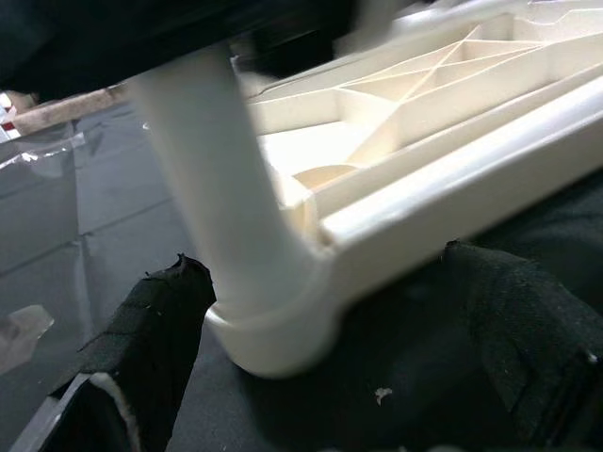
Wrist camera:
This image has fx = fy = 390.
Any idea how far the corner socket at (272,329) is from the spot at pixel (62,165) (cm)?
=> 45.6
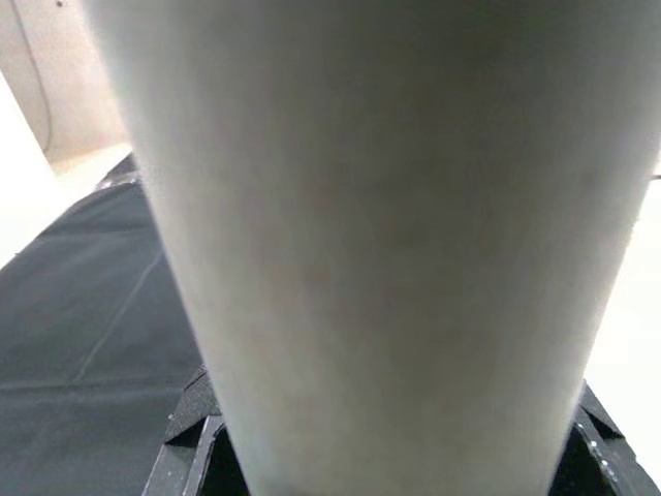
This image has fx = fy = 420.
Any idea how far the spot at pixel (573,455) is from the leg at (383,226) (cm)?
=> 5.2
